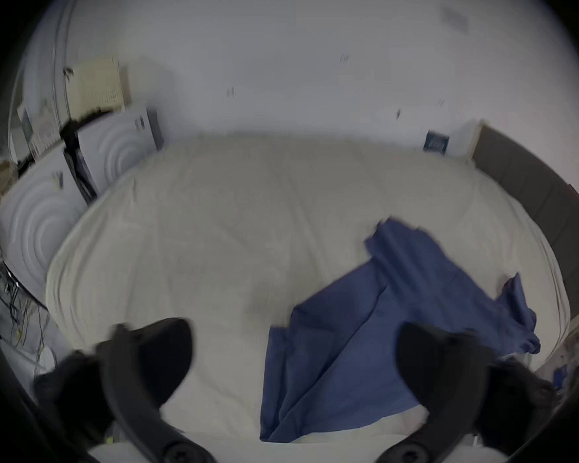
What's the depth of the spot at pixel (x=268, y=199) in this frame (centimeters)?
About 44.3 cm

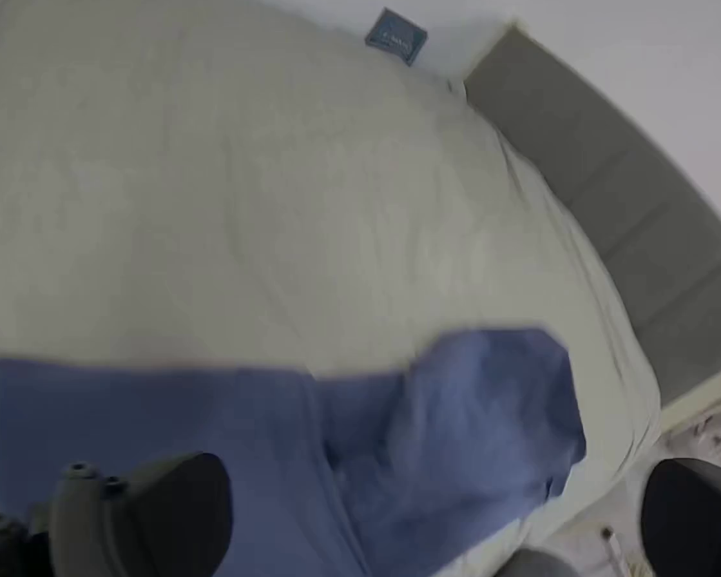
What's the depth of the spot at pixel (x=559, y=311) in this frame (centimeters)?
About 50.3 cm

